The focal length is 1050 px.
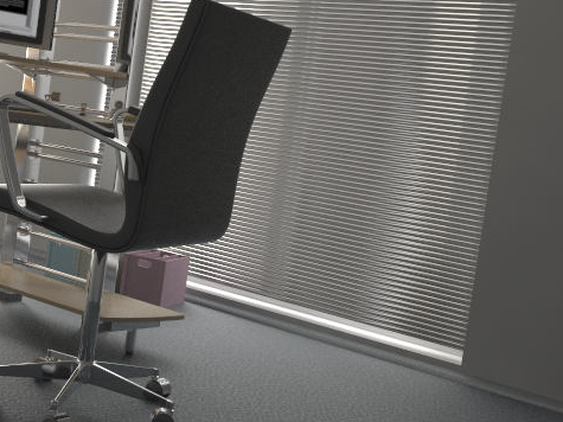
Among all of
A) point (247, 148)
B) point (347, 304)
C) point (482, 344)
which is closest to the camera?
point (482, 344)

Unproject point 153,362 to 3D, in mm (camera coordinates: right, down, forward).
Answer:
(-402, 474, 3294)

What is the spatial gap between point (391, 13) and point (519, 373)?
4.54 ft

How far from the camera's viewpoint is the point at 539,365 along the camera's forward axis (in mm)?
3565

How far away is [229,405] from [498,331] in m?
1.13

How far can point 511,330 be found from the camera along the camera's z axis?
3623 mm

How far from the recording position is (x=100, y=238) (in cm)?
238

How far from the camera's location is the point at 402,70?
396cm

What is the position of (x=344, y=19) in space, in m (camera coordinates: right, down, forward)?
(0.24, -0.74, 4.10)

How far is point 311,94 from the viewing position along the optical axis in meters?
4.18

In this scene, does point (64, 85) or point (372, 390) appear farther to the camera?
point (64, 85)

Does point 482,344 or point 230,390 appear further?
point 482,344

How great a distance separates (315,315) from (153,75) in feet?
4.35

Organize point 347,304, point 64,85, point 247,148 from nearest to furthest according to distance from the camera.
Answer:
point 347,304, point 247,148, point 64,85

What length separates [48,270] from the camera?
375 cm

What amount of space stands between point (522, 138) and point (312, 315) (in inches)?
44.9

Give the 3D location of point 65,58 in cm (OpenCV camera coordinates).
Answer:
(-103, -73, 492)

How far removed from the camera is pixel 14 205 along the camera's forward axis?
7.95ft

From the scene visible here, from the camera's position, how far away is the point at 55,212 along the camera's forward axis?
7.98ft

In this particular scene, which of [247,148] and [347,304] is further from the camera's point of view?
[247,148]

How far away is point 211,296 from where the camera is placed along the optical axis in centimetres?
437

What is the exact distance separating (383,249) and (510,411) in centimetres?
83

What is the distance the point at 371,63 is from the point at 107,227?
6.02 ft
